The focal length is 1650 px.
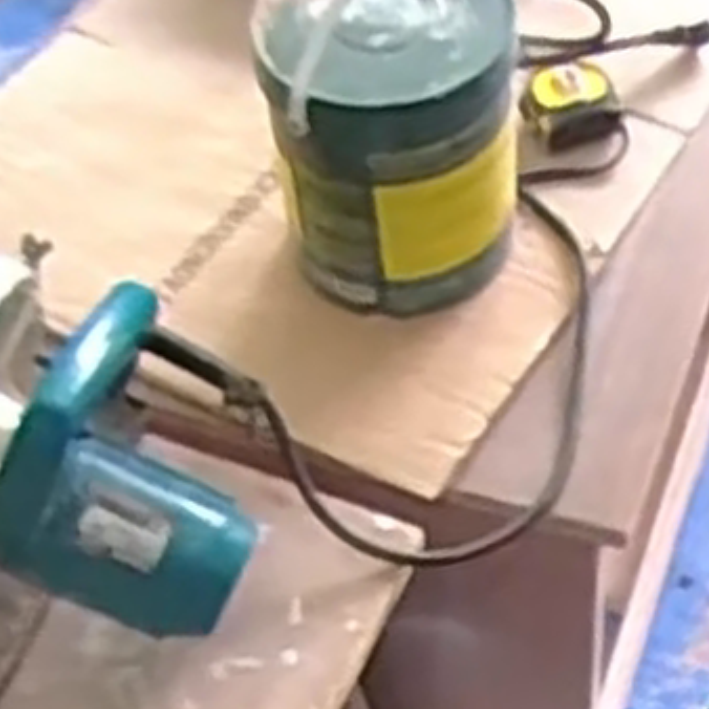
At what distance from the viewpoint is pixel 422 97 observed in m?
1.018

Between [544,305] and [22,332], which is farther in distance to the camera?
[544,305]

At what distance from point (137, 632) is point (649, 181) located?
20.56 inches

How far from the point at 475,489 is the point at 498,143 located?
0.245 m

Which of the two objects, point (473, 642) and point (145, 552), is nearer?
point (145, 552)

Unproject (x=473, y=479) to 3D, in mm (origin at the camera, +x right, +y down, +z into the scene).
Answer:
(78, 82, 1090)

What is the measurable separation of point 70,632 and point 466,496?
0.854ft

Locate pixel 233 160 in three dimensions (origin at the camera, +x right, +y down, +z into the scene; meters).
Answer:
(-0.093, -0.150, 1.286)

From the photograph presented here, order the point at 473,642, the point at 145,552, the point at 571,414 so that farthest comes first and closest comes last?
the point at 473,642 > the point at 571,414 > the point at 145,552

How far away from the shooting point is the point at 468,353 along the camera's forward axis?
1.142 meters

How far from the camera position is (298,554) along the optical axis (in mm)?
1030

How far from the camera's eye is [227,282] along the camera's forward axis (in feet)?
3.921

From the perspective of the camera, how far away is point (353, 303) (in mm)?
1160

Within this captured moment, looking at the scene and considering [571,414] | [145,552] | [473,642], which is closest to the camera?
[145,552]

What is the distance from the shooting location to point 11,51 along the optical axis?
2078mm

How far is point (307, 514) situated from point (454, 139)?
256mm

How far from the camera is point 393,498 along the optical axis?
3.520 feet

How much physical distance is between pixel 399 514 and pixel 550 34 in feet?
1.375

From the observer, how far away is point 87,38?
4.450 feet

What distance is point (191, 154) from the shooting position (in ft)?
4.249

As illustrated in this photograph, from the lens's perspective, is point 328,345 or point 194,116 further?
point 194,116

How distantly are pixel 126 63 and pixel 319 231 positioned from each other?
0.336 metres

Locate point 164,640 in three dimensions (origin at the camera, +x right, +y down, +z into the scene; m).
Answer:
(-0.111, 0.169, 0.997)
